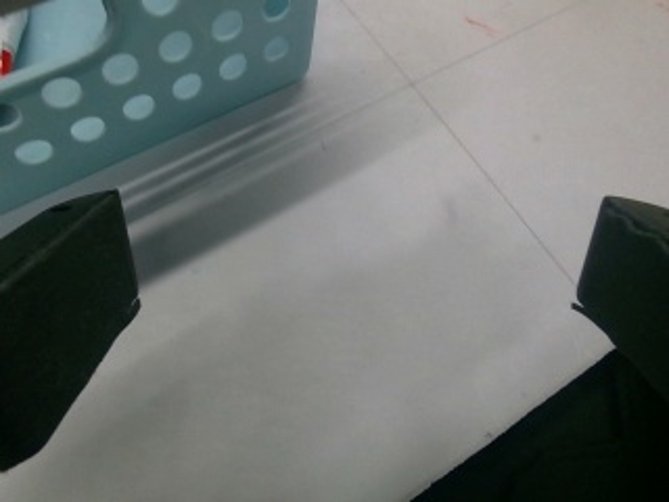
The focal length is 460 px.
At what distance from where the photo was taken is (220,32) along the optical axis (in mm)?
120

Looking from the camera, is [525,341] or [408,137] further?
[408,137]

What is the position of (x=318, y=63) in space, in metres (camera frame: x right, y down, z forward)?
(-0.006, -0.069, 0.167)

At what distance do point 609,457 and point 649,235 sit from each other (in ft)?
0.279

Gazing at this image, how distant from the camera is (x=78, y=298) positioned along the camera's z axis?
0.069m

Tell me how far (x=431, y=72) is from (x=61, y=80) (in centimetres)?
12.2

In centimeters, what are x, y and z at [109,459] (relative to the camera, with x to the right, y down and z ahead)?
(-5.8, 5.4, 11.5)

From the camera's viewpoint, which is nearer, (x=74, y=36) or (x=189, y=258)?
(x=189, y=258)

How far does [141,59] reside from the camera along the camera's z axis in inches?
4.42

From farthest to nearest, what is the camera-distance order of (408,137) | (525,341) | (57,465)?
(408,137) → (525,341) → (57,465)

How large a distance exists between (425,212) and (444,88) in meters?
0.052

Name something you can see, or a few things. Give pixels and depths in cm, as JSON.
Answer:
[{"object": "basket wall", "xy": [90, 95], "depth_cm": 11.3}]

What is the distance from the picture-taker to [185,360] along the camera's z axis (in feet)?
0.412

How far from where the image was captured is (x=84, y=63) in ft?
0.336

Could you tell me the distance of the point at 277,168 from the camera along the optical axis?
0.491 ft

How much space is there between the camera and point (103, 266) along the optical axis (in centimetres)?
7.5

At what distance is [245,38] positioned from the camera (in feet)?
0.419
